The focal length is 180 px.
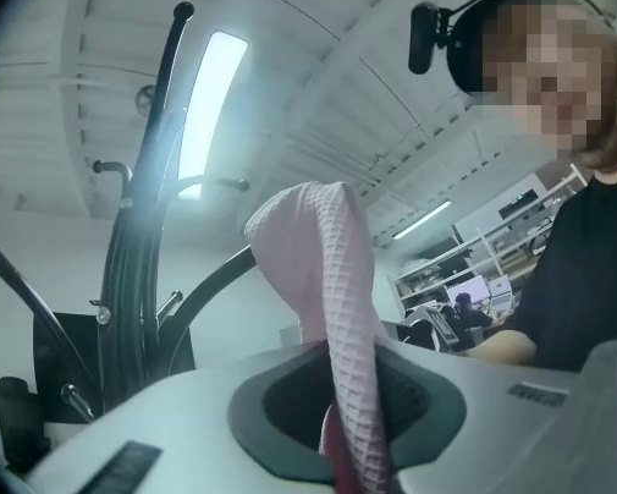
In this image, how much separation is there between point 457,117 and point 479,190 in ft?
6.411

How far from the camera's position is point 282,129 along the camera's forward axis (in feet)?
4.172

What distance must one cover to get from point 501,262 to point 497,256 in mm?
159

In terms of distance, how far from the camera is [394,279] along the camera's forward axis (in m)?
3.568

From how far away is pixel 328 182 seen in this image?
214.0 centimetres

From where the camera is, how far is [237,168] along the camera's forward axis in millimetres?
1678

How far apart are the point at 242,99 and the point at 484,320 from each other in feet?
9.960

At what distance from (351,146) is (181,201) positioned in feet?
6.155

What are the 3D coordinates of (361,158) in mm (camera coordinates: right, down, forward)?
(558, -991, 1861)

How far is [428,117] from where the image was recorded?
56.02 inches

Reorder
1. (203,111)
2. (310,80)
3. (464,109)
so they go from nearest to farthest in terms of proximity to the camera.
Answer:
(203,111) → (310,80) → (464,109)

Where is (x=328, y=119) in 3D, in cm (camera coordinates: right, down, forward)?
(13.4, -109.7, 138.9)

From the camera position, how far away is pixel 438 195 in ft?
9.387

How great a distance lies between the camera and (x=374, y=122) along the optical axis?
4.816 ft

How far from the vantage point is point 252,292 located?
6.704 ft

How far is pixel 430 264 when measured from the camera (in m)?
3.017

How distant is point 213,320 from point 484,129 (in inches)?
155.51

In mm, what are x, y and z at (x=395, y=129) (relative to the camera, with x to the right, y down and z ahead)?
(842, -1218, 1543)

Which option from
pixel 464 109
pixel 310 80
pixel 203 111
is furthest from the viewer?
pixel 464 109

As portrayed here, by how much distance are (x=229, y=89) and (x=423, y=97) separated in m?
1.642

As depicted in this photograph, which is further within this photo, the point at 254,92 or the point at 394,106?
the point at 394,106

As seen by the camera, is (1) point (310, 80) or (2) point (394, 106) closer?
(1) point (310, 80)

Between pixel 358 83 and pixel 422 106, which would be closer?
pixel 358 83
